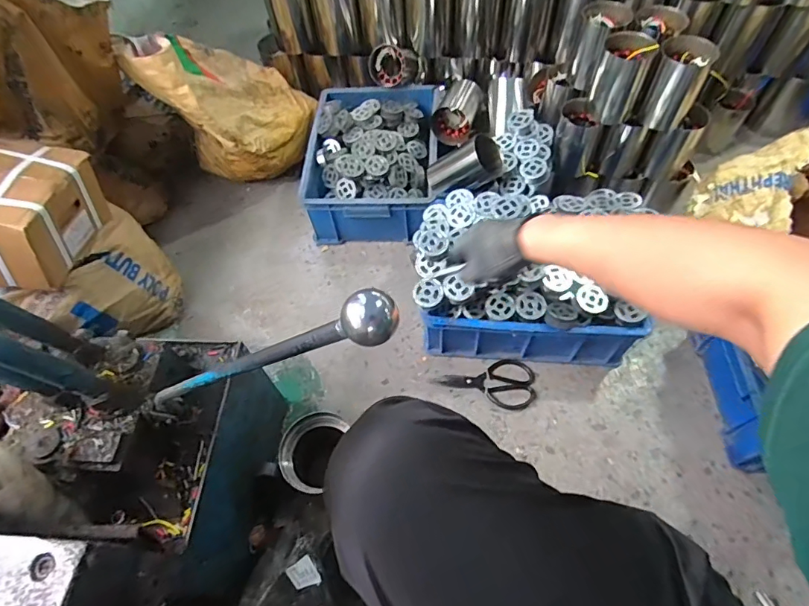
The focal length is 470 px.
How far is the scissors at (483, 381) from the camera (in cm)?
91.9
